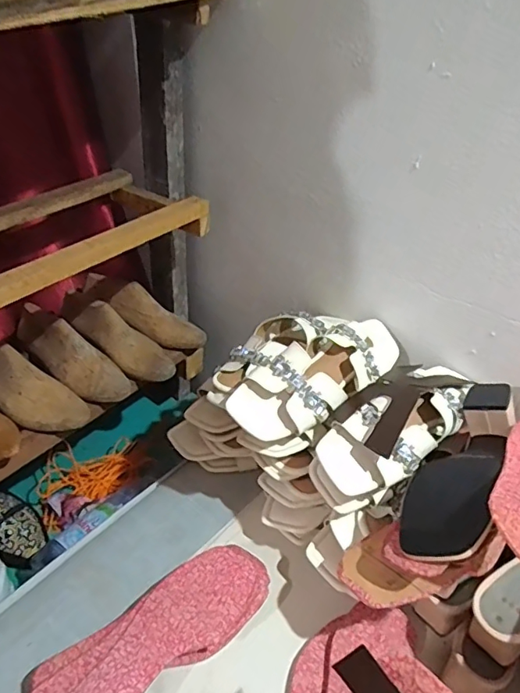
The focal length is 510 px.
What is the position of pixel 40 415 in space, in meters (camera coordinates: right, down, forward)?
(-0.301, 0.095, 0.700)

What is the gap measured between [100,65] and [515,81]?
2.209ft

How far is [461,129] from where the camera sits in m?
0.546

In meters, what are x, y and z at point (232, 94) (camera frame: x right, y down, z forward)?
(-0.039, -0.354, 0.716)

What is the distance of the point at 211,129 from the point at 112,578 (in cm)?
64.0

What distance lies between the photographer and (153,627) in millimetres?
526

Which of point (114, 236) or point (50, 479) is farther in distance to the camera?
point (50, 479)

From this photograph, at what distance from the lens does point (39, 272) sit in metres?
0.569

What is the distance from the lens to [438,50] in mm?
528

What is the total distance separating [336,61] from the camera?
23.77 inches

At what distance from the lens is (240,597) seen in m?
0.557

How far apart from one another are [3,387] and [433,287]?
23.39 inches

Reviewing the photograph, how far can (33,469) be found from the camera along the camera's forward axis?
89.9 cm

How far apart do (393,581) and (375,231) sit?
422 mm

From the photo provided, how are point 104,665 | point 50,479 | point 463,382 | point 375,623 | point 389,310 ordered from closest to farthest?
point 104,665, point 375,623, point 463,382, point 389,310, point 50,479

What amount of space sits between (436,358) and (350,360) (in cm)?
13.2

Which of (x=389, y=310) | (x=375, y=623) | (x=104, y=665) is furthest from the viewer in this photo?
(x=389, y=310)

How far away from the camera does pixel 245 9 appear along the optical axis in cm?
64.0

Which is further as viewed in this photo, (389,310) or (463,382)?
(389,310)

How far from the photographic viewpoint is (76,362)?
764 mm

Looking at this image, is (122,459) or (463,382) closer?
(463,382)

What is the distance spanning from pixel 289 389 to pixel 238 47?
0.460 meters

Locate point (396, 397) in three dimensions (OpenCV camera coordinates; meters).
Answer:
(0.152, 0.057, 0.570)
